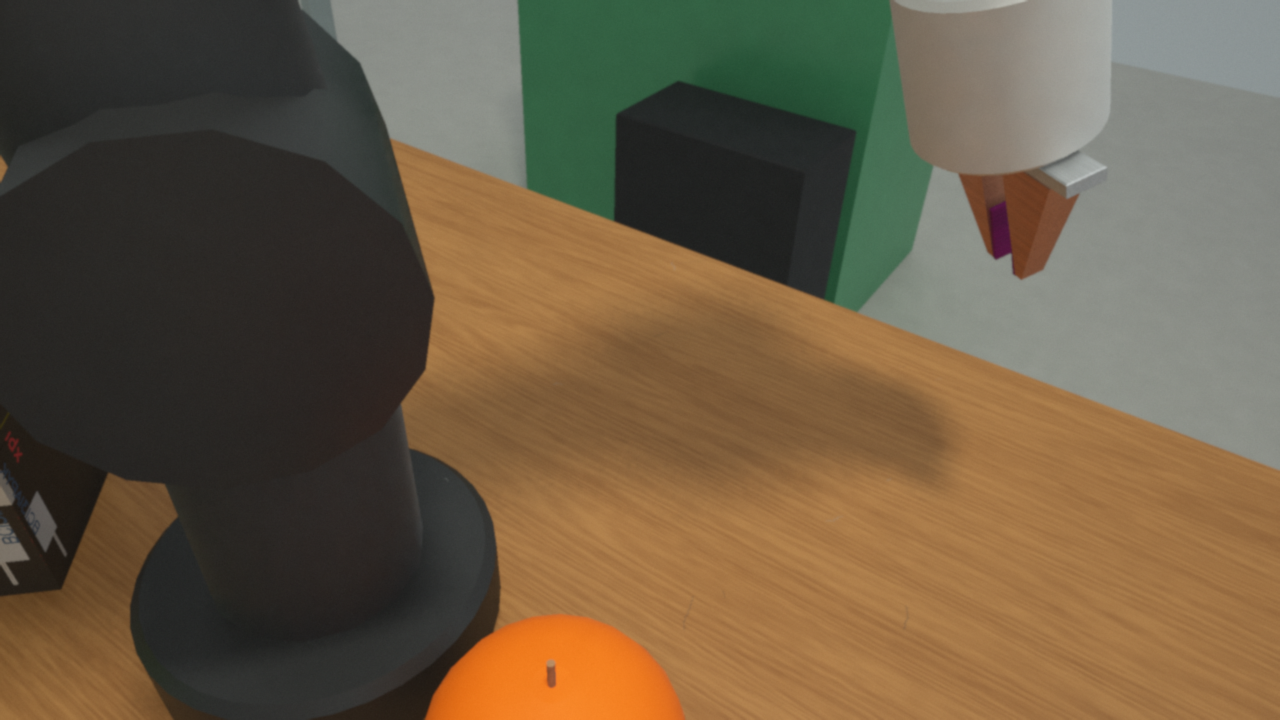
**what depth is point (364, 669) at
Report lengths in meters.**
0.301m

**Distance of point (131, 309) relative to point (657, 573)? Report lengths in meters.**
0.240m

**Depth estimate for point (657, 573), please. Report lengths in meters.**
0.380m

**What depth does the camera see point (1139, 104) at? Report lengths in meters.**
3.346m

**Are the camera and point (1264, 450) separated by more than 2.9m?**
No

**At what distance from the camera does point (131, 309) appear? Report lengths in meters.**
0.200m

